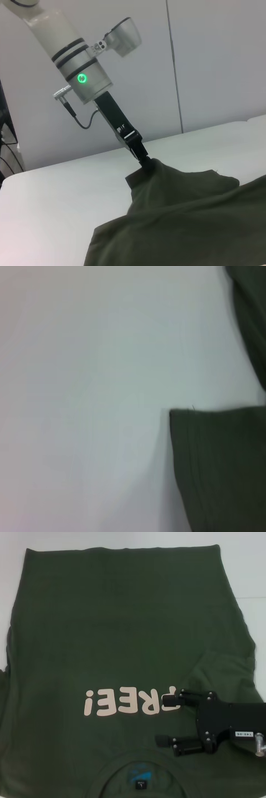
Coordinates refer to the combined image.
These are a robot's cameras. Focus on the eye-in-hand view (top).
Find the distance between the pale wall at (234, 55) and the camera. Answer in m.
Around 0.843 meters.
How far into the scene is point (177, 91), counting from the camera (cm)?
Around 84.2 centimeters.
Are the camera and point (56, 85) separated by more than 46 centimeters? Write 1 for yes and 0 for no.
1
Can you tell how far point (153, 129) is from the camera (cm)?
Around 85.5 centimeters.
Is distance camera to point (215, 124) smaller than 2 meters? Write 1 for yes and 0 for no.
1
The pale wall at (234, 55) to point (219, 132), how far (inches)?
Around 8.0 inches.
